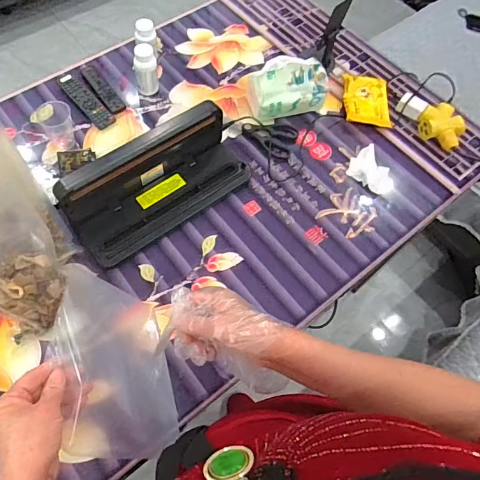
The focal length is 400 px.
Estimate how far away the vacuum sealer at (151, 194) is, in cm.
77.7
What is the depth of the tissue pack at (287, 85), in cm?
88.1
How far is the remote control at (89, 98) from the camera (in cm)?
91.5
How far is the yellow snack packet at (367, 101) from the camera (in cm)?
91.9
